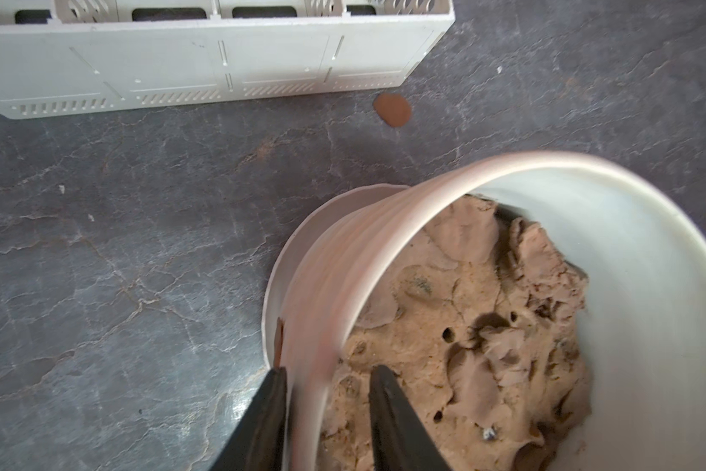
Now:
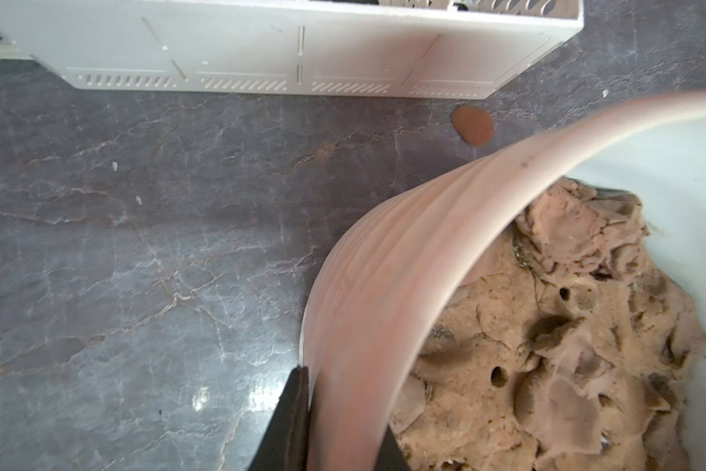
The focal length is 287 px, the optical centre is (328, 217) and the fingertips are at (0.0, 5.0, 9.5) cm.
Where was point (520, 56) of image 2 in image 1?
[415, 47]
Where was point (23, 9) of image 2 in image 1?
out of view
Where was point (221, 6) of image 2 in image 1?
[143, 31]
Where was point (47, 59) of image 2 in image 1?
out of view
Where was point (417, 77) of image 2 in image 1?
[336, 73]
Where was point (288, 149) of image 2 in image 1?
[231, 151]
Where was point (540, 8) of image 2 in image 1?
[425, 6]
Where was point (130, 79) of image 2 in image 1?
[66, 105]
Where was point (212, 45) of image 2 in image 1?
[141, 65]
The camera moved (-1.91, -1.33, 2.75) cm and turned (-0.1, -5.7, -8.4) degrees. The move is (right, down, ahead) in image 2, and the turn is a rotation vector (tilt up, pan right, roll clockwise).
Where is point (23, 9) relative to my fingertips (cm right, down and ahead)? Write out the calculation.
Same point in image 1: out of view, so can't triangulate
Estimated depth ≈ 13.7 cm
Right of the camera ≈ -14.7 cm
Down from the camera ≈ -9.4 cm
Offset = (right, down, depth) − fingertips = (-14.7, -9.4, 13.7) − (0.0, 5.0, 9.5) = (-14.7, -14.4, 4.2) cm
Between the fingers? no
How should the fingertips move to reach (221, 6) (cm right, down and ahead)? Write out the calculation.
Same point in image 1: (143, 31)
Lens distortion: small, but non-square pixels can throw off triangulation
Estimated depth ≈ 14.0 cm
Right of the camera ≈ -5.2 cm
Down from the camera ≈ -9.7 cm
Offset = (right, down, depth) − fingertips = (-5.2, -9.7, 14.0) − (0.0, 5.0, 9.5) = (-5.2, -14.7, 4.5) cm
Between the fingers? no
